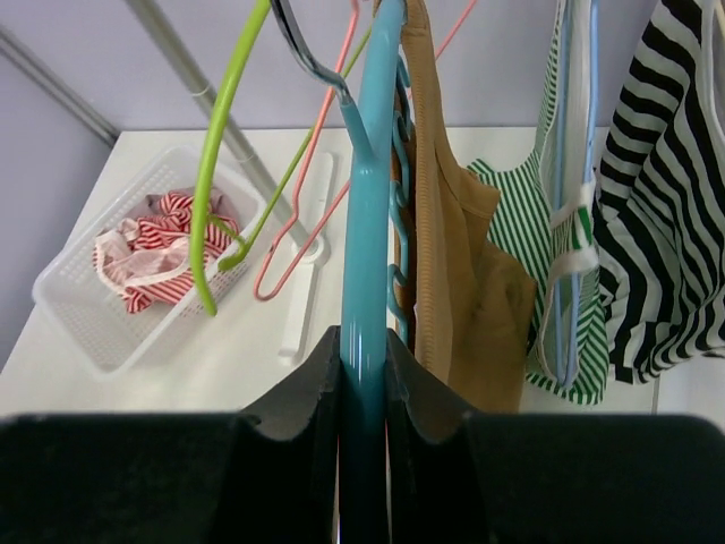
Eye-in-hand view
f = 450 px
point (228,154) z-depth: 86.4 cm
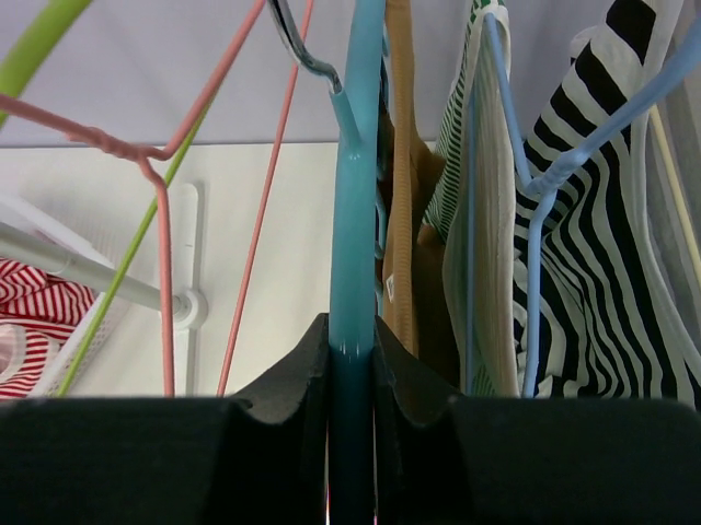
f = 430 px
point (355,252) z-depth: 11.8 cm
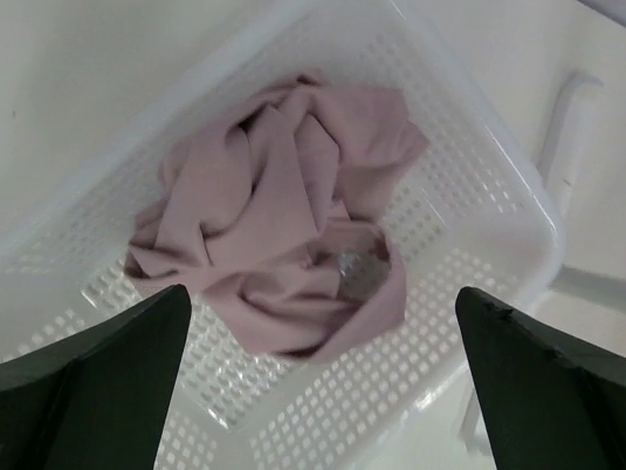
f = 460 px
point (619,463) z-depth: 6.5 cm
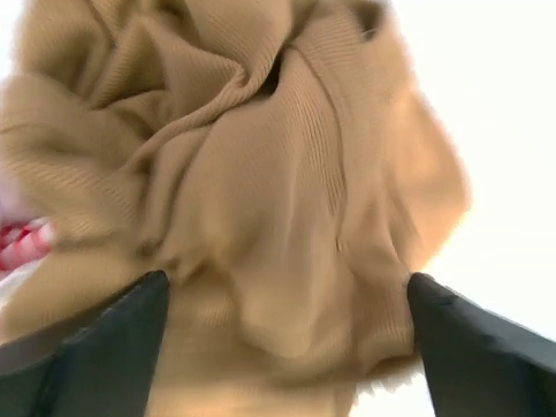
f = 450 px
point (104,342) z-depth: 9.8 cm
